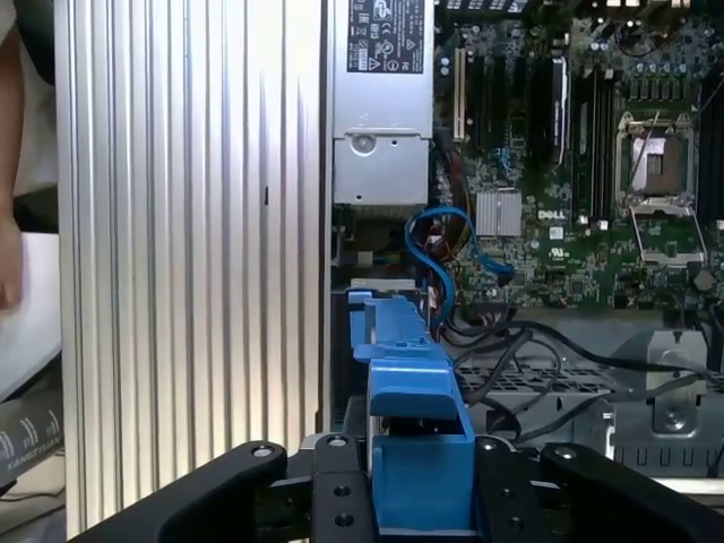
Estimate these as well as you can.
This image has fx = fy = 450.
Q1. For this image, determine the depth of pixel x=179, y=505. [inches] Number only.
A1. 3.4

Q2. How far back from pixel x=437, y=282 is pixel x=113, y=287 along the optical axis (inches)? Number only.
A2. 3.9

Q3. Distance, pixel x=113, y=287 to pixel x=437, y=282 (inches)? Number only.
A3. 13.2

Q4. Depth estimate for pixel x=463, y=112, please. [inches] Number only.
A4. 16.7

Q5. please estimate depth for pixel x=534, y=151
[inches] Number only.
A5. 17.1

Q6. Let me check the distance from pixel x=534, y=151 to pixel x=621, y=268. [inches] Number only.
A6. 5.8

